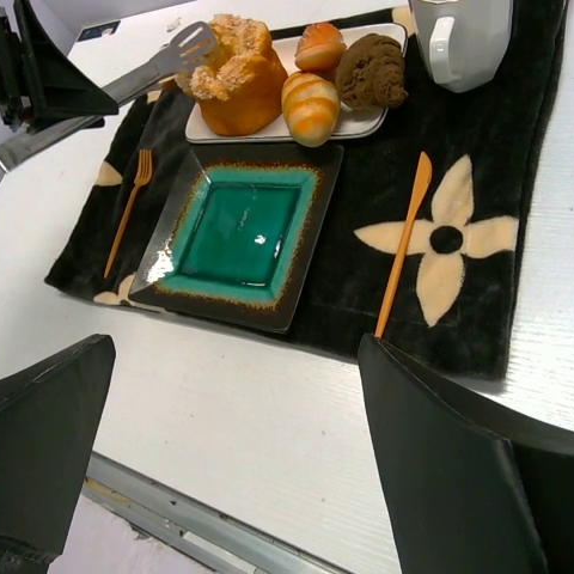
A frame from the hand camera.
Current distance from fingertips to the bread at pixel (309, 96)? (Unit: centimetres) Roughly is fine. roughly 39 centimetres
Report the distance the teal plate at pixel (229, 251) lies ahead of the fingertips along the gripper's heading. (Unit: centimetres) Roughly is fine. roughly 27 centimetres
Which side would I find the teal plate on relative to my fingers, left or right? left
